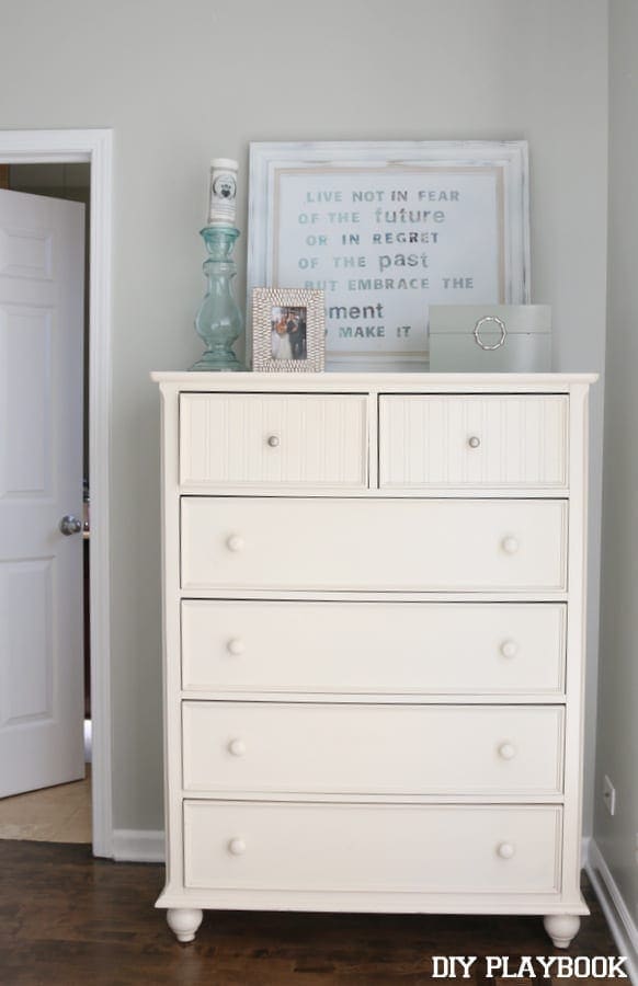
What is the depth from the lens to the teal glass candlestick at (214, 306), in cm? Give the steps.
Edge pixels: (223, 224), (217, 371)
Real size across the line of sight ≈ 40.0 cm
Size in pixels = sqrt((223 - 217)^2 + (371 - 224)^2) = 147 px
Focal length ≈ 900 px
Depth = focal length * real size / size in pixels = 900 * 40.0 / 147 = 244.9 cm
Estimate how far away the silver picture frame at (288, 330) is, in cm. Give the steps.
Edge pixels: (288, 288), (288, 372)
Real size across the line of sight ≈ 21.8 cm
Size in pixels = 372 - 288 = 84 px
Depth = focal length * real size / size in pixels = 900 * 21.8 / 84 = 233.6 cm
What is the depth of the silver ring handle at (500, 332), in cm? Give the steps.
Edge pixels: (489, 315), (489, 352)
Real size across the line of sight ≈ 9.3 cm
Size in pixels = 352 - 315 = 37 px
Depth = focal length * real size / size in pixels = 900 * 9.3 / 37 = 226.2 cm
